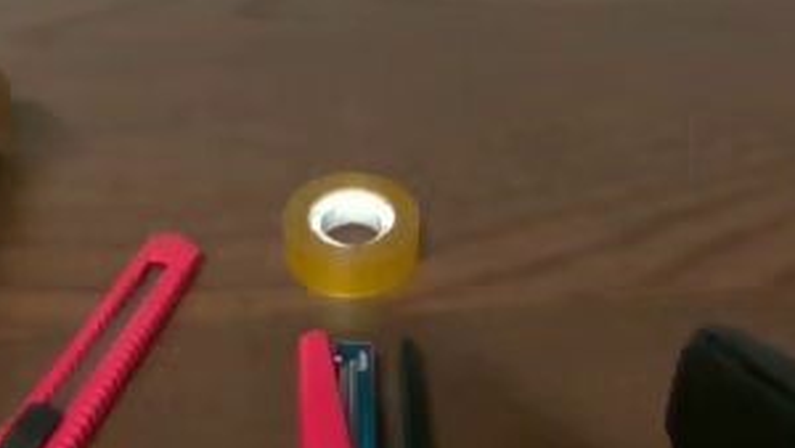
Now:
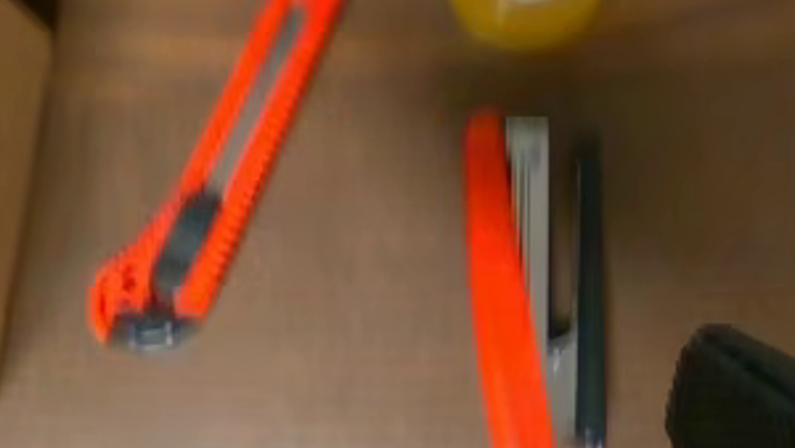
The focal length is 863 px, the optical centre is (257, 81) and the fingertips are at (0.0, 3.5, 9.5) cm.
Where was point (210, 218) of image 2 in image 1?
[50, 428]
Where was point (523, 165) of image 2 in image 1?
[350, 379]
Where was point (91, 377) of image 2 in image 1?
out of view
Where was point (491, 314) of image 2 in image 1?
out of view
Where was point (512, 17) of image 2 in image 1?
[340, 266]
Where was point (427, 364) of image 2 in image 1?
out of view
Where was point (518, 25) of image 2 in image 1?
[345, 273]
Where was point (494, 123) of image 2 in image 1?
[324, 341]
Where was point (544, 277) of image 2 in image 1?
out of view
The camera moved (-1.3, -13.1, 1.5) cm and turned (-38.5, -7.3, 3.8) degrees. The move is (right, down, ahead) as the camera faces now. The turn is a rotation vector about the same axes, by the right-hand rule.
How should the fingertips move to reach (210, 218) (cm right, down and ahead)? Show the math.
Match in image 1: (50, 428)
Lens distortion: small
Without the rotation = (50, 428) rotated by (38.5, 7.3, -3.8) degrees = (175, -169)
Parallax in y = -169 - 218 = -387 px
Pixels from centre = -169 - 81 = -250 px
Depth = (focal length * move down - pixels from centre * move ahead) / parallax = (863 * (-13.1) - (-250) * 1.5) / (-387) = (-11305.3 - (-375)) / (-387) = -10930.3 / (-387) = 28.2 cm
Right of the camera = (x - centre x) * depth / focal length = (210 - 257) * 28.2 / 863 = -1.5 cm
Down from the camera = (y - centre y) * depth / focal length = (218 - 81) * 28.2 / 863 = 4.5 cm
From the fingertips = (right, down, depth) - fingertips = (-1.5, 4.5, 28.2) - (0.0, 3.5, 9.5) = (-1.5, 1.0, 18.7) cm
Between the fingers? no
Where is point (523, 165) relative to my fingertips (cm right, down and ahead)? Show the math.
Match in image 1: (350, 379)
Lens distortion: small
Without the rotation = (350, 379) rotated by (38.5, 7.3, -3.8) degrees = (468, -236)
Parallax in y = -236 - 165 = -401 px
Pixels from centre = -236 - 81 = -317 px
Depth = (focal length * move down - pixels from centre * move ahead) / parallax = (863 * (-13.1) - (-317) * 1.5) / (-401) = (-11305.3 - (-475.5)) / (-401) = -10829.8 / (-401) = 27.0 cm
Right of the camera = (x - centre x) * depth / focal length = (523 - 257) * 27.0 / 863 = 8.3 cm
Down from the camera = (y - centre y) * depth / focal length = (165 - 81) * 27.0 / 863 = 2.6 cm
From the fingertips = (right, down, depth) - fingertips = (8.3, 2.6, 27.0) - (0.0, 3.5, 9.5) = (8.3, -0.9, 17.5) cm
Between the fingers? no
